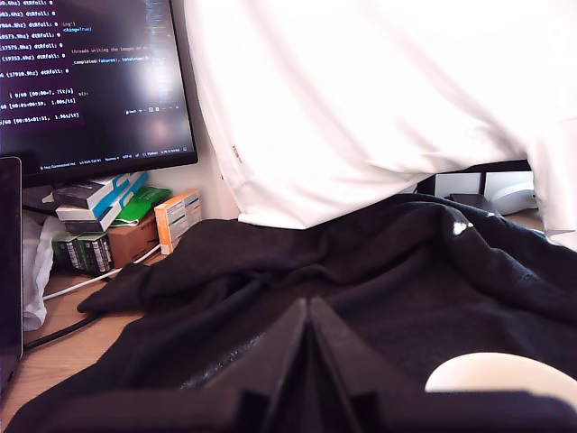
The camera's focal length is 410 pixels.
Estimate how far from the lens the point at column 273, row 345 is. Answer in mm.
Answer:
Approx. 98 mm
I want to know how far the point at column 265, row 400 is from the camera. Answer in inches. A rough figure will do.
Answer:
Approx. 3 in
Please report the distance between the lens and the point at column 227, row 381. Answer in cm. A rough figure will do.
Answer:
Approx. 8 cm
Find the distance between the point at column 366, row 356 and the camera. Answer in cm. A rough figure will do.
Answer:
Approx. 9 cm
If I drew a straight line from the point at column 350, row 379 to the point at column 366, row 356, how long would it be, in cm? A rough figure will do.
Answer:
Approx. 1 cm
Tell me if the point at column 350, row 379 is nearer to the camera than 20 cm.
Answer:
Yes
